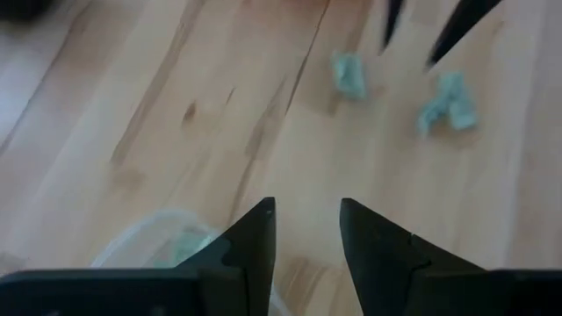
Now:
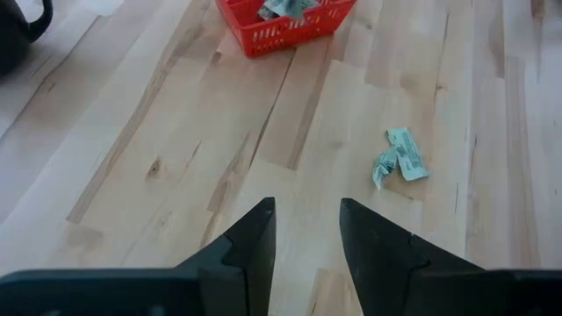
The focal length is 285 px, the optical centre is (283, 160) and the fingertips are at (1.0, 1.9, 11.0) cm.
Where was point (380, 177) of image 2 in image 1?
[427, 123]
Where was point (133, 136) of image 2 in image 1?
[166, 81]
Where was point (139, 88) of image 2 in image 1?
[169, 30]
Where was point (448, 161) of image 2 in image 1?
[502, 109]
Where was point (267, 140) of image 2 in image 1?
[305, 82]
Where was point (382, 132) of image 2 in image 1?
[430, 75]
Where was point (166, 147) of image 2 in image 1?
[200, 93]
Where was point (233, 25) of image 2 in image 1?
out of view
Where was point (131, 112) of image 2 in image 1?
[163, 56]
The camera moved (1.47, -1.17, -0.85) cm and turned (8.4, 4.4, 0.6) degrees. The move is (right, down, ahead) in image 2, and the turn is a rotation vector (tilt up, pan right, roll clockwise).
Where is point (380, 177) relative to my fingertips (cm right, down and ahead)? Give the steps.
Same point in image 1: (427, 123)
Lens distortion: small
Without the rotation = (427, 123) rotated by (-8.4, -4.4, -0.6) degrees = (399, 164)
Shift in x = 399 - 380 = 19 px
Pixels from centre = 399 - 283 = 116 px
Depth = (focal length × move right - pixels from centre × move ahead) / shift = (285 × 1.47 - 116 × (-0.85)) / 19 = (418.95 - (-98.6)) / 19 = 517.55 / 19 = 27.2 cm
Right of the camera = (x - centre x) × depth / focal length = (380 - 283) × 27.2 / 285 = 9.3 cm
Down from the camera = (y - centre y) × depth / focal length = (177 - 160) × 27.2 / 285 = 1.6 cm
Offset = (right, down, depth) - fingertips = (9.3, 1.6, 27.2) - (1.0, 1.9, 11.0) = (8.3, -0.3, 16.2) cm
Between the fingers? no
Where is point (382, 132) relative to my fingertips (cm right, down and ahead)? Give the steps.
Same point in image 1: (430, 75)
Lens distortion: small
Without the rotation = (430, 75) rotated by (-8.4, -4.4, -0.6) degrees = (399, 120)
Shift in x = 399 - 382 = 17 px
Pixels from centre = 399 - 283 = 116 px
Depth = (focal length × move right - pixels from centre × move ahead) / shift = (285 × 1.47 - 116 × (-0.85)) / 17 = (418.95 - (-98.6)) / 17 = 517.55 / 17 = 30.4 cm
Right of the camera = (x - centre x) × depth / focal length = (382 - 283) × 30.4 / 285 = 10.6 cm
Down from the camera = (y - centre y) × depth / focal length = (132 - 160) × 30.4 / 285 = -3.0 cm
Offset = (right, down, depth) - fingertips = (10.6, -3.0, 30.4) - (1.0, 1.9, 11.0) = (9.6, -4.9, 19.4) cm
Between the fingers? no
